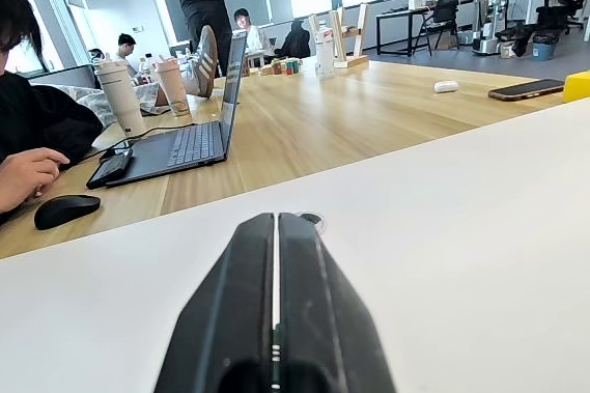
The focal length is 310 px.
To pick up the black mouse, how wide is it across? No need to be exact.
0.04 m
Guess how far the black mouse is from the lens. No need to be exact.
0.48 m
